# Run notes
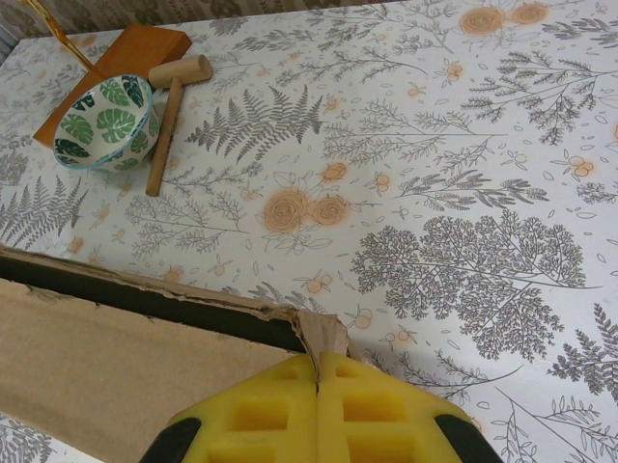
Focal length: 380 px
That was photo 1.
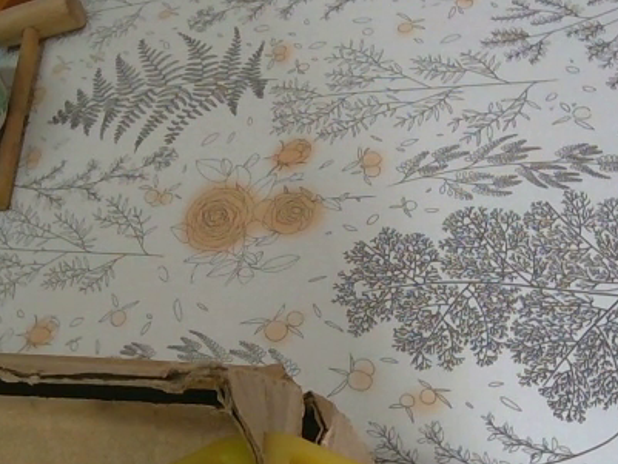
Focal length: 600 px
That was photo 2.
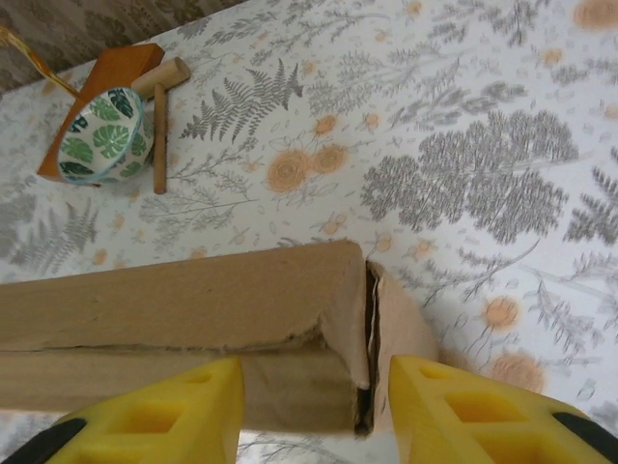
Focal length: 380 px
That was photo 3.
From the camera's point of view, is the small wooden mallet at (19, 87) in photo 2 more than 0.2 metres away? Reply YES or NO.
YES

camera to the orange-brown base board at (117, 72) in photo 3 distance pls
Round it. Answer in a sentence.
From where the picture was taken, the orange-brown base board at (117, 72) in photo 3 is about 0.52 metres away.

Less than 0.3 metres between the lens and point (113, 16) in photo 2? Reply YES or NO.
NO

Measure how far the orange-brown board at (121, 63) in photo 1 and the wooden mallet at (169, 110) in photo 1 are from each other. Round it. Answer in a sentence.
Taking depth into account, the orange-brown board at (121, 63) in photo 1 and the wooden mallet at (169, 110) in photo 1 are 0.14 metres apart.

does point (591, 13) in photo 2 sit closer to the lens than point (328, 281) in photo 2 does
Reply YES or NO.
NO

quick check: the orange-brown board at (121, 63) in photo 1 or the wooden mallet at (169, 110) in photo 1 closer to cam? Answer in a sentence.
From the camera's viewpoint, the closer of the orange-brown board at (121, 63) in photo 1 and the wooden mallet at (169, 110) in photo 1 is the wooden mallet.

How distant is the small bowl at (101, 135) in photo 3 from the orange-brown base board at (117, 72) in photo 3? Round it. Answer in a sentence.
The orange-brown base board at (117, 72) in photo 3 and the small bowl at (101, 135) in photo 3 sit about 0.12 metres from each other.

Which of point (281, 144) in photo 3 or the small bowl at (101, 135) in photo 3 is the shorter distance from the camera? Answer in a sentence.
For point (281, 144) in photo 3 versus the small bowl at (101, 135) in photo 3, closer to the camera is point (281, 144) in photo 3.

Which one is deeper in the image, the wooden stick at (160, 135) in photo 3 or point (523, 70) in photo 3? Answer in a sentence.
Seen from the camera, of point (523, 70) in photo 3 and the wooden stick at (160, 135) in photo 3 the further one is the wooden stick at (160, 135) in photo 3.

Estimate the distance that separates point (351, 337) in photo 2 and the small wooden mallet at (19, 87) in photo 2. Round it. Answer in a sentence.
A straight line from point (351, 337) in photo 2 to the small wooden mallet at (19, 87) in photo 2 would be 0.30 metres long.

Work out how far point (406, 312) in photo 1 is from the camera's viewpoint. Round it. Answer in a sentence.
The estimated depth of point (406, 312) in photo 1 from the camera is 0.27 metres.

